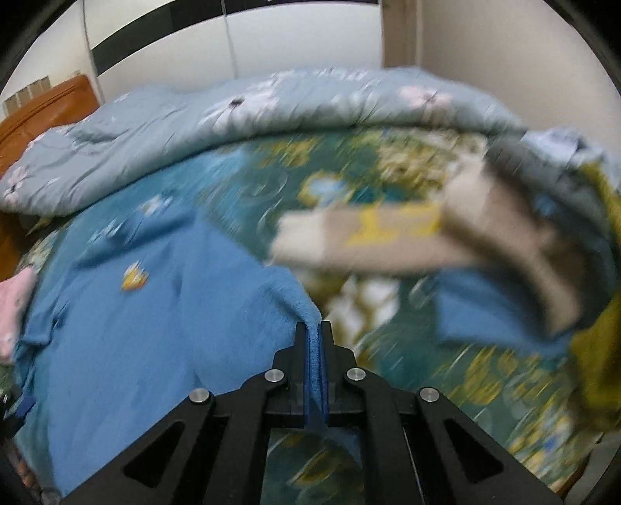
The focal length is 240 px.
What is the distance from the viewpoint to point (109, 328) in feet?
0.680

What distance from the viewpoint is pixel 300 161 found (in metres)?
0.367

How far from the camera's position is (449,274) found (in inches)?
7.82

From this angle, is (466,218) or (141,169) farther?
(141,169)

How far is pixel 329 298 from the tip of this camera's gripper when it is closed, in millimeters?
84

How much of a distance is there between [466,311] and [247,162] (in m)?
0.402

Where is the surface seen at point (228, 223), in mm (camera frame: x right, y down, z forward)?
(-105, -57, 292)

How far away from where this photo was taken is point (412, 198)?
0.928 ft

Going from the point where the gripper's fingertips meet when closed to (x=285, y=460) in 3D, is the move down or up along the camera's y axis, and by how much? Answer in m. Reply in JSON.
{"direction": "down", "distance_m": 0.105}

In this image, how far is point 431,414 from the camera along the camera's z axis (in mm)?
55

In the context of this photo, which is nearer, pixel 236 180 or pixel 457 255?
pixel 457 255

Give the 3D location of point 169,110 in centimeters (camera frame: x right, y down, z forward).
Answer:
(-47.8, -53.1, 57.1)

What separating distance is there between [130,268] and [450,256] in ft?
1.257

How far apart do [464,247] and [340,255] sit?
0.422 ft

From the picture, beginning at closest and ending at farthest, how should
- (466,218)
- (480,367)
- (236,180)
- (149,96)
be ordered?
1. (480,367)
2. (466,218)
3. (236,180)
4. (149,96)

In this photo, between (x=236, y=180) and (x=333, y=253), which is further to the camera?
(x=236, y=180)

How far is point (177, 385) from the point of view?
165mm

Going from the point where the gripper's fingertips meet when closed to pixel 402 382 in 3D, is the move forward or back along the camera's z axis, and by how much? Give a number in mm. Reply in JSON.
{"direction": "forward", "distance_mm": 28}

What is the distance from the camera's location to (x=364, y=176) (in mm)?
320

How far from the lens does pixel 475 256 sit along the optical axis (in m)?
0.194

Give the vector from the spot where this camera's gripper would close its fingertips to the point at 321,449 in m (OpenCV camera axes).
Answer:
(0.007, 0.094, 0.006)

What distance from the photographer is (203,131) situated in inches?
16.48

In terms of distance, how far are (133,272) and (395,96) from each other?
598 millimetres

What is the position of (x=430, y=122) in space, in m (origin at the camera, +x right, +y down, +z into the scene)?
(0.280, -0.338, 0.427)

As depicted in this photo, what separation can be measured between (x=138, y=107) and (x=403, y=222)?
4.176 feet

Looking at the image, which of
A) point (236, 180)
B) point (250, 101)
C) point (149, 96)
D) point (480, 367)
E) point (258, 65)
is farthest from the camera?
point (258, 65)

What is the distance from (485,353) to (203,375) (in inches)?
9.23
